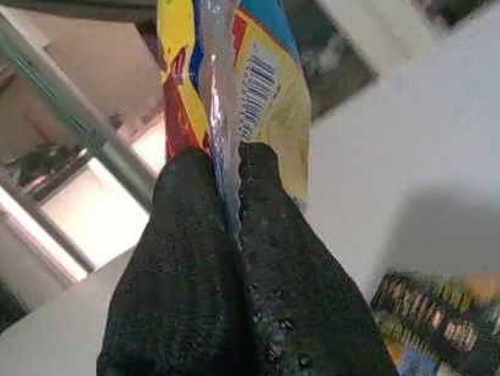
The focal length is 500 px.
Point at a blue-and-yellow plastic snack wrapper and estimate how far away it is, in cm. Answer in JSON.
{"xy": [222, 95], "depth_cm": 9.4}
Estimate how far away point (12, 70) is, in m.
1.367
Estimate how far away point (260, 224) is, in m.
0.068
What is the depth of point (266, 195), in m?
0.074
